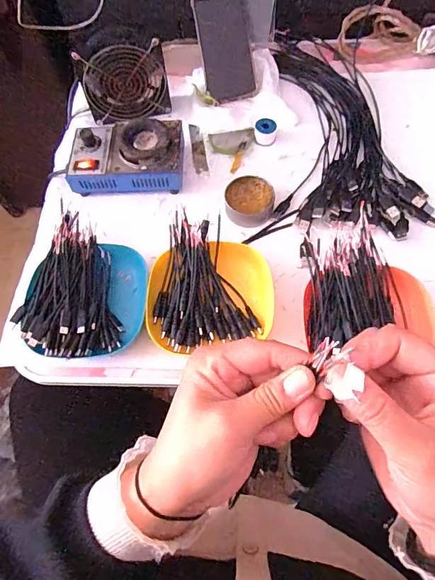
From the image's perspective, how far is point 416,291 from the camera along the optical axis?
43.9 cm

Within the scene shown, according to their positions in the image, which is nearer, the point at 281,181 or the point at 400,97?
the point at 281,181

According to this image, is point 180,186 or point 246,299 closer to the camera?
point 246,299

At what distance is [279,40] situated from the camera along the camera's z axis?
671 mm

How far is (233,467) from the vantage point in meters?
0.234

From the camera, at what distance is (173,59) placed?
2.162 ft

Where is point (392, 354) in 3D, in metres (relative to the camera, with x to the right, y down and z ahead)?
(0.098, 0.036, 0.225)

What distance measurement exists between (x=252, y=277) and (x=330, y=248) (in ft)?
0.305

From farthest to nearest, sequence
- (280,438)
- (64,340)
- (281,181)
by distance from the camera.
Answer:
(281,181), (64,340), (280,438)

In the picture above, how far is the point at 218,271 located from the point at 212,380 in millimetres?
248

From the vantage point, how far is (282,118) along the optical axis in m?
0.594

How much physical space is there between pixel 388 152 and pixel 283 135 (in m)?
0.148

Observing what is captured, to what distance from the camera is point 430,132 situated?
0.571m

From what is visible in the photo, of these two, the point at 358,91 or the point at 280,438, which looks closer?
the point at 280,438

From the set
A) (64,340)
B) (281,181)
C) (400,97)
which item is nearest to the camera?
(64,340)

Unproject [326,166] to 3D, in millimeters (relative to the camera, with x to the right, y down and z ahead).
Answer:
(147, -168, 545)

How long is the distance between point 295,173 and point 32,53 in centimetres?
58.4

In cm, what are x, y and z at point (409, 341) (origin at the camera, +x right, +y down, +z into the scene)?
(10.7, 2.9, 22.3)

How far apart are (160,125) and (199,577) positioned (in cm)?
48.8

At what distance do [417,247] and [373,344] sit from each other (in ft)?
1.051

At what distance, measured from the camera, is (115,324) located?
456 mm

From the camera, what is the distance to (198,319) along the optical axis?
0.441 meters

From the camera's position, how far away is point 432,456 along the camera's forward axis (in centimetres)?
19.8
